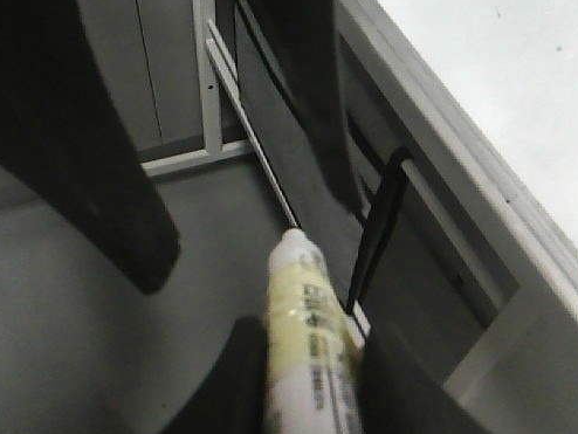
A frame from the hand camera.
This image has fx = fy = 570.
Tell me if the spot at pixel (11, 281) is nearer to the camera than 200 centimetres. Yes or no? Yes.
If you stretched a string from the spot at pixel (201, 329) straight to the spot at pixel (474, 56), how long would it be (centimeters)? A rough figure will do. Write numbers in words. Ninety-four centimetres.
Please tell me the depth of the spot at pixel (366, 15) as seen from the camera. Give it in centimeters. A rough figure will do. Write numbers in words. Thirty-five centimetres.
The spot at pixel (226, 321): less than 47 centimetres from camera? Yes or no? No.
Distance from the spot at pixel (366, 15) to the spot at pixel (11, 281) (centimeters)? A rough figure will do. Write numbers in words. One hundred seven centimetres.
What's the distance from my viewpoint to the spot at pixel (474, 56) (centimeters)? A rough figure will do. Write numbers in words. Thirty centimetres.
Can you tell me which is farther away, the spot at pixel (408, 373) or the spot at pixel (201, 329)? The spot at pixel (201, 329).
Depth of the spot at pixel (472, 158) from the viewer (centimeters)? A rough figure will do. Write numbers in words. Twenty-eight centimetres.
